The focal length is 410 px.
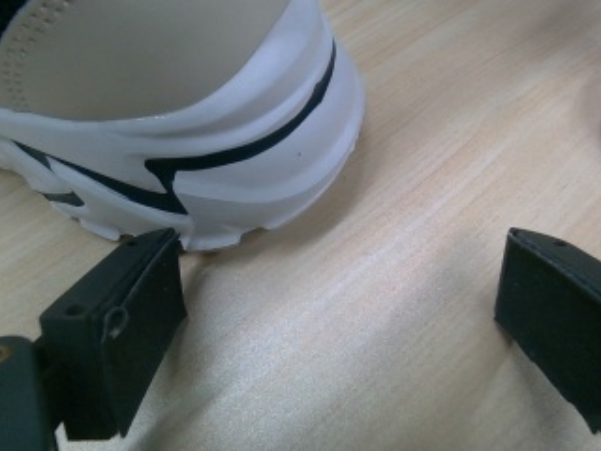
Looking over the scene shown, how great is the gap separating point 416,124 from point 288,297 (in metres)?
0.072

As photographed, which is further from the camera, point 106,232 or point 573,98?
point 573,98

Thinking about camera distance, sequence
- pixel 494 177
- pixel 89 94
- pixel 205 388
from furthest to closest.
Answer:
pixel 494 177
pixel 205 388
pixel 89 94

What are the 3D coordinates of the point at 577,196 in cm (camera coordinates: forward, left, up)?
(12.0, -8.2, 0.9)

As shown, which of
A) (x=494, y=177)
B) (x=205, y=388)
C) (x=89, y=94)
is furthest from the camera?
(x=494, y=177)

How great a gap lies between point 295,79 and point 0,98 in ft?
0.197

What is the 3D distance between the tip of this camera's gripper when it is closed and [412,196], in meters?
0.029

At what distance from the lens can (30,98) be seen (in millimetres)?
78

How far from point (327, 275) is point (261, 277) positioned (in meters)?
0.017

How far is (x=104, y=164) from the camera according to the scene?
0.293 ft

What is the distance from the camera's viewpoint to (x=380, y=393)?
0.095 metres

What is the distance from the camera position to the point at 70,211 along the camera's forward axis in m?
0.112

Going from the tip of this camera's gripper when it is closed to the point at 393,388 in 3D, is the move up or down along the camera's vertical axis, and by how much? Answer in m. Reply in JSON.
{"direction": "down", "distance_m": 0.031}

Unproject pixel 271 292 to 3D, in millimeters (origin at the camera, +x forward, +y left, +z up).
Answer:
(107, 8, -17)

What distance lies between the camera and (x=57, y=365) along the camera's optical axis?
0.058 m

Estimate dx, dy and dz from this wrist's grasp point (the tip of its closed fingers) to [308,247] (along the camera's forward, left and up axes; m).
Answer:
(-0.001, 0.007, 0.002)

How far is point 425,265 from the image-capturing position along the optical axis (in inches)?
4.32

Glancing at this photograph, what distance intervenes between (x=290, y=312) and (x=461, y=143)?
0.252 feet

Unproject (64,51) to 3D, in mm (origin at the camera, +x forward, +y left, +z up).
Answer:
(68, 40, 29)

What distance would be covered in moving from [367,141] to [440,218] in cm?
3.4

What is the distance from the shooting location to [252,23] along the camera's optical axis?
0.251ft

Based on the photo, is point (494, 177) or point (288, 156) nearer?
point (288, 156)

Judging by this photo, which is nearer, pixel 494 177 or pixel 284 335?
pixel 284 335

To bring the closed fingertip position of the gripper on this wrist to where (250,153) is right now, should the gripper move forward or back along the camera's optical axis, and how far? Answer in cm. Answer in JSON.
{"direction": "back", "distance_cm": 2.4}

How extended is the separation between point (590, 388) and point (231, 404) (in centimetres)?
7.1

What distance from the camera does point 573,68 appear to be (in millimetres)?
147

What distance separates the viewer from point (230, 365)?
0.098m
